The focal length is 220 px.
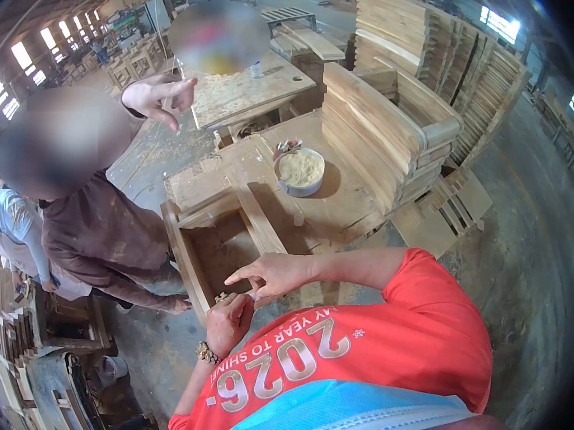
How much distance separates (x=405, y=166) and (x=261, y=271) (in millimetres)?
503

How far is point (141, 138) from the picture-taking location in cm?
203.6

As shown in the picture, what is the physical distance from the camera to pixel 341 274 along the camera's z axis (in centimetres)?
35.1

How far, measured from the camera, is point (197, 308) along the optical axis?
53.1 centimetres

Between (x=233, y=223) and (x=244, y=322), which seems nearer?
(x=244, y=322)

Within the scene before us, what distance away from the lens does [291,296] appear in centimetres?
134.5

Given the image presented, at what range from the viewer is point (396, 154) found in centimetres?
58.3

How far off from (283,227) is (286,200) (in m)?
0.111

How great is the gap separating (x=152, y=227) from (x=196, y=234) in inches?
6.65

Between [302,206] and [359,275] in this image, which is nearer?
[359,275]

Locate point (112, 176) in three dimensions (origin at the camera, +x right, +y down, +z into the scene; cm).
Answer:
(-187.2, -42.9, 181.3)

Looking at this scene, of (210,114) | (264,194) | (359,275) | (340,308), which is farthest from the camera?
(210,114)

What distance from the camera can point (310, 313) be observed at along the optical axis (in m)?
0.313

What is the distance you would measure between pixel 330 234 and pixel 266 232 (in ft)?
0.799

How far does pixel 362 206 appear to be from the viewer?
2.587 ft

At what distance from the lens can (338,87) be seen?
67.0 centimetres

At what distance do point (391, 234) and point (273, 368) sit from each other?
150.3 cm

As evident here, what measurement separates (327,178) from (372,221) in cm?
23.6

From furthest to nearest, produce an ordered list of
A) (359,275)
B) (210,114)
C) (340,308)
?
(210,114), (359,275), (340,308)

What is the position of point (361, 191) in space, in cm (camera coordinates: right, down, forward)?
(29.1, -9.1, 82.1)

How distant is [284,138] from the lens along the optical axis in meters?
0.961

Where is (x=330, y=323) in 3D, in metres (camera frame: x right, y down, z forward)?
(0.062, 0.148, 0.275)

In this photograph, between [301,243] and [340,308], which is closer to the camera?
[340,308]
